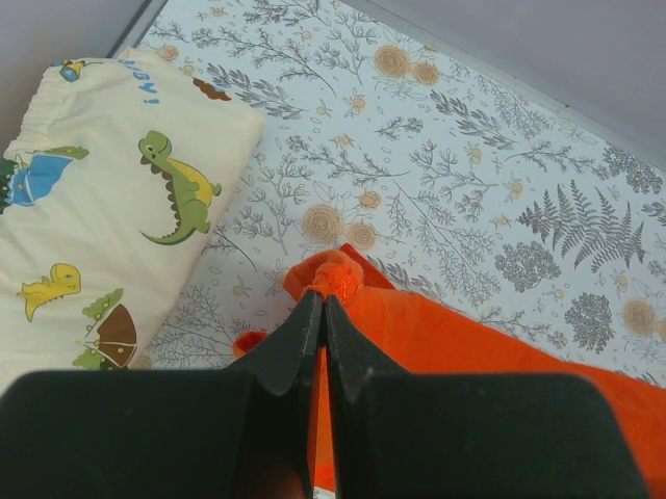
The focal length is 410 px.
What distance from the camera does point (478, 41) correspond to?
0.456 meters

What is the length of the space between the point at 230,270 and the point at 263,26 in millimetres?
264

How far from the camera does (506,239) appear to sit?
42.9 centimetres

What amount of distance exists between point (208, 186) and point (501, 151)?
31.4 cm

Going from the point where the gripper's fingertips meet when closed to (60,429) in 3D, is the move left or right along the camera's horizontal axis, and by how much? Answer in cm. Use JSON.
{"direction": "left", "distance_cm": 1.9}

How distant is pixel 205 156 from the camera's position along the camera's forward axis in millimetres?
355

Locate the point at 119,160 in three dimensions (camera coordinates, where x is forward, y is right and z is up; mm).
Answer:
(318, -161, 73)

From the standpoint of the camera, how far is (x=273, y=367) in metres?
0.081

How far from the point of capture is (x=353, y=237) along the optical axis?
404 millimetres

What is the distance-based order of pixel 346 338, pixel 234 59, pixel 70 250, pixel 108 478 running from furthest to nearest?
pixel 234 59 > pixel 70 250 > pixel 346 338 > pixel 108 478

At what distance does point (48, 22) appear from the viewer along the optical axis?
0.347 metres

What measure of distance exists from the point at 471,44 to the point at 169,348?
1.493 feet

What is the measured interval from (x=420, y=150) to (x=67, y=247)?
34.0 centimetres

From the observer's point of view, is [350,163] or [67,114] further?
[350,163]

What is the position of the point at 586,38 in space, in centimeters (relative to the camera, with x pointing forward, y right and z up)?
(40.7, 26.4, 21.6)

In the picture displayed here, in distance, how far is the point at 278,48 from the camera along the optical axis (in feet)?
1.407

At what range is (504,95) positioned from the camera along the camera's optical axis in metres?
0.461

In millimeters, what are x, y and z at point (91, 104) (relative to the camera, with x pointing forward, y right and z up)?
(330, -191, 122)

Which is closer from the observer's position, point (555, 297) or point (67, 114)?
point (67, 114)

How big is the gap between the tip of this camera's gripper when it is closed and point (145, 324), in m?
0.230

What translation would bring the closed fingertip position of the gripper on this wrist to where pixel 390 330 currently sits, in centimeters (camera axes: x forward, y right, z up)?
(21.6, 6.0, -5.1)

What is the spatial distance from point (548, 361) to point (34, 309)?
0.451 m

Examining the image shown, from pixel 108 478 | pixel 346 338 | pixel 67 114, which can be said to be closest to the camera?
pixel 108 478

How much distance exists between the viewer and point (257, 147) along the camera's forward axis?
0.406 meters

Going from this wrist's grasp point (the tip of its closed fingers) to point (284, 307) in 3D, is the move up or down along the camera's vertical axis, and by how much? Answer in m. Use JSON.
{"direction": "down", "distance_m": 0.032}

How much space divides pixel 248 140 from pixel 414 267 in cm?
20.2

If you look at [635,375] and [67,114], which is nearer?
[67,114]
